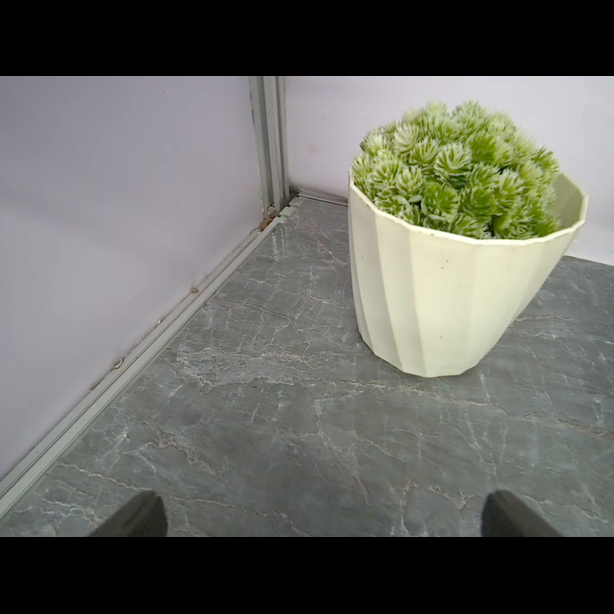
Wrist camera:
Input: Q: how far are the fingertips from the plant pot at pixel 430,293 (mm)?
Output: I estimate 124 mm.
